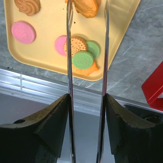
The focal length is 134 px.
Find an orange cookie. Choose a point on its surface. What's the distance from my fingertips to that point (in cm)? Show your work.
Where the fingertips would meet: pixel (86, 97), depth ≈ 14.9 cm
Orange cookie: pixel (86, 7), depth ≈ 22.7 cm
Ahead = object depth − fingertip depth = 22.7 − 14.9 = 7.8 cm
Right of the fingertips ≈ -0.4 cm
Down from the fingertips ≈ -14.4 cm
Total distance = √(ahead² + right² + down²) = √(7.8² + (-0.4)² + (-14.4)²) = 16.4 cm
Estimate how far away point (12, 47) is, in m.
0.286
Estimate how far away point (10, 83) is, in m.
0.358
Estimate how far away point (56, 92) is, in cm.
37.4
